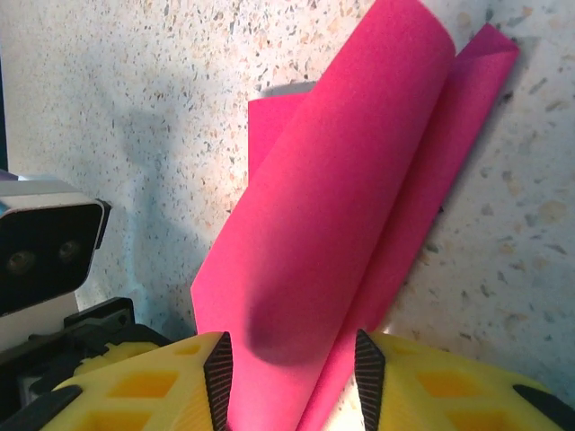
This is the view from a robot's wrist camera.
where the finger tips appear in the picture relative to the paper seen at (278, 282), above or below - below
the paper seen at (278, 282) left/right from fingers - left by 0.4 centimetres
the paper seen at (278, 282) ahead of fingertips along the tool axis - 1.0 centimetres
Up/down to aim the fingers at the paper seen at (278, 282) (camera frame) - up
